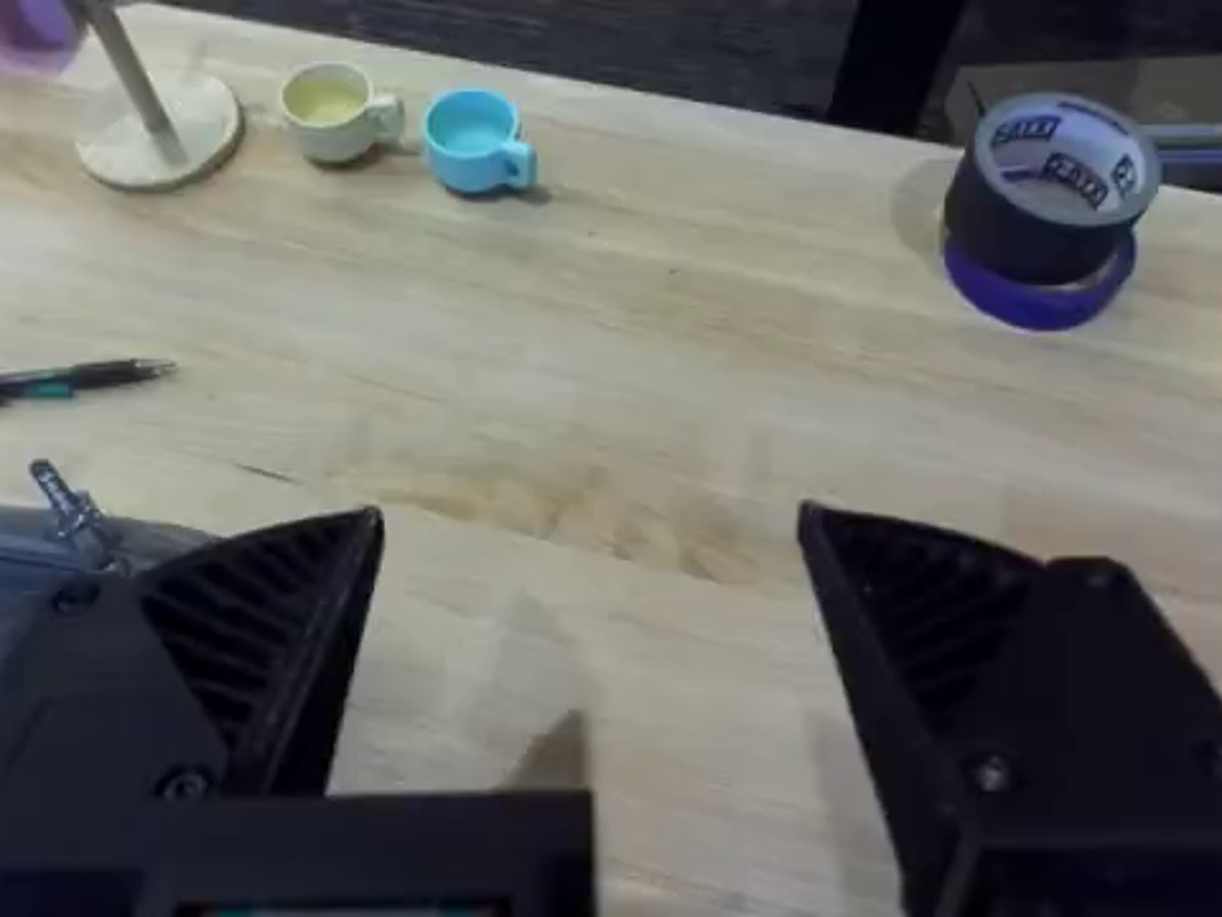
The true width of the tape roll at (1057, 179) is 3.5 inches.
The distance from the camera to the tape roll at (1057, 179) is 20.6 inches.
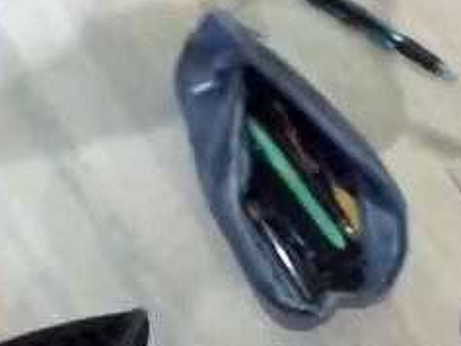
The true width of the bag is 4.0 inches.
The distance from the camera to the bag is 19.3 inches.
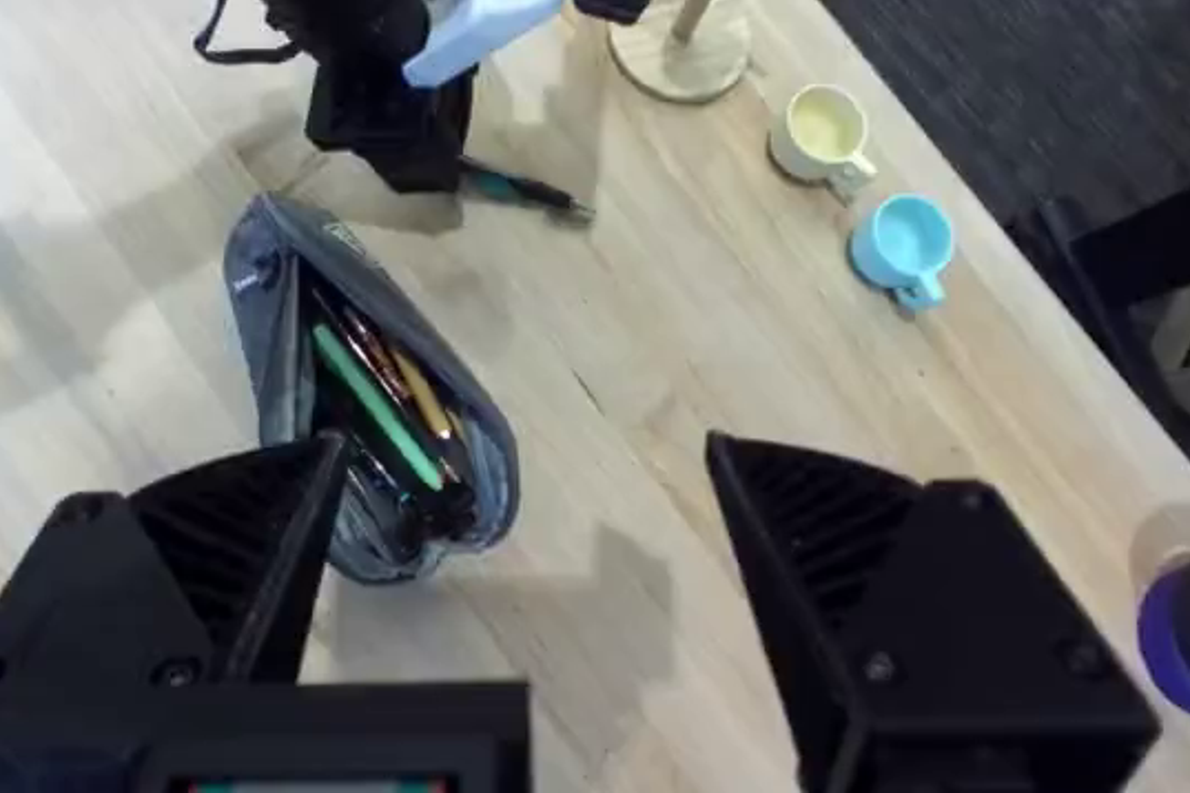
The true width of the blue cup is 2.3 inches.
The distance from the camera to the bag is 16.6 inches.
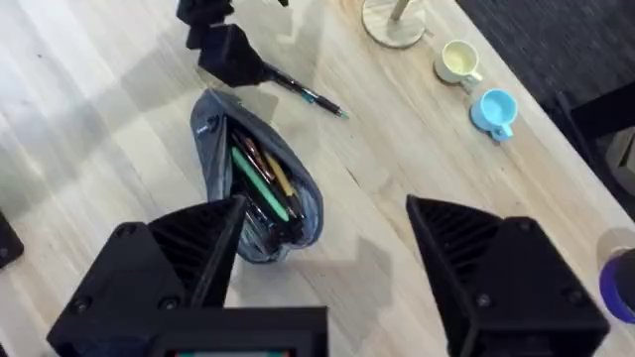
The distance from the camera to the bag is 16.1 inches.
